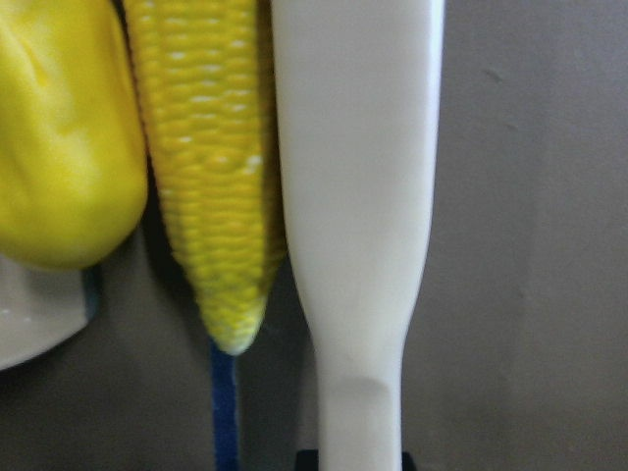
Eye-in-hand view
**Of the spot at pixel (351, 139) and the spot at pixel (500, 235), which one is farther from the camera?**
The spot at pixel (500, 235) is the farther one.

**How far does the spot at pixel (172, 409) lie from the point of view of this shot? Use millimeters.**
The spot at pixel (172, 409) sits about 186 millimetres away.

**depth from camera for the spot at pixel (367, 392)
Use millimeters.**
I'd estimate 117 millimetres.

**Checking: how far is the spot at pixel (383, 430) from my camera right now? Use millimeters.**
It's 119 millimetres away.

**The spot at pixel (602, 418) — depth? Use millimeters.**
The depth is 218 millimetres.

